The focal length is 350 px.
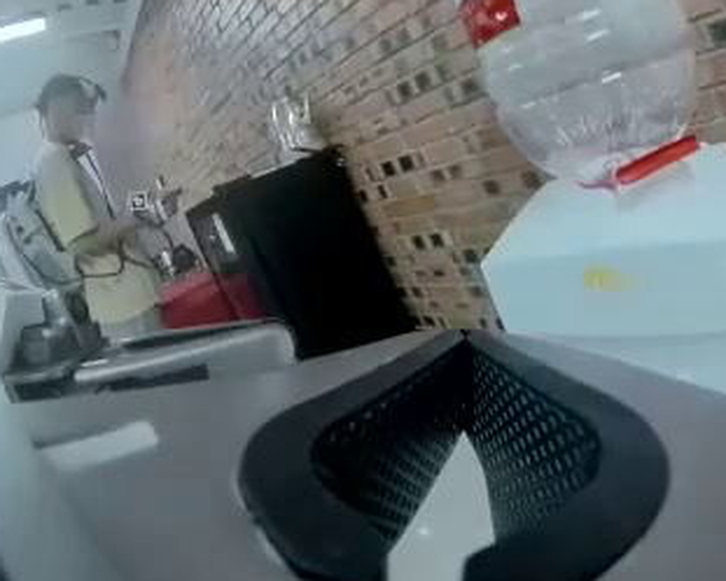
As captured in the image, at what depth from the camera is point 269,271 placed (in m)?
0.944

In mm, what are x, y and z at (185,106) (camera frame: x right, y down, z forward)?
(-1065, -951, 1827)

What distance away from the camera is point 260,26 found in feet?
3.362

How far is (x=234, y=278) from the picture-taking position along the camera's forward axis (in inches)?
41.21

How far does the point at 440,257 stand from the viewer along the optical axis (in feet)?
3.357

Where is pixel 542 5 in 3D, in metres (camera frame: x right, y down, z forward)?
(0.139, -0.231, 0.200)

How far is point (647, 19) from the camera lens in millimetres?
170

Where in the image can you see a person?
(75,199)

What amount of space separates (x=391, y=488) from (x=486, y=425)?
0.031m

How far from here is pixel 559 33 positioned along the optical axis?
0.681 feet

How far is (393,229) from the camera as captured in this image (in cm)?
109.7

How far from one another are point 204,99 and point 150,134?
1.419 metres

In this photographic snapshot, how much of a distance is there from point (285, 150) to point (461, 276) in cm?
63.5

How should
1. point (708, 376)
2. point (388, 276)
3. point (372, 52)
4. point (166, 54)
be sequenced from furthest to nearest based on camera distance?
point (166, 54) > point (388, 276) > point (372, 52) > point (708, 376)

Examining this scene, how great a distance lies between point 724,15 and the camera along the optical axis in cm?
23.5

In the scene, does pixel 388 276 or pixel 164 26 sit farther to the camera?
pixel 164 26

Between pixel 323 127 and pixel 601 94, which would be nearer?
pixel 601 94

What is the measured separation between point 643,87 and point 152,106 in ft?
9.870
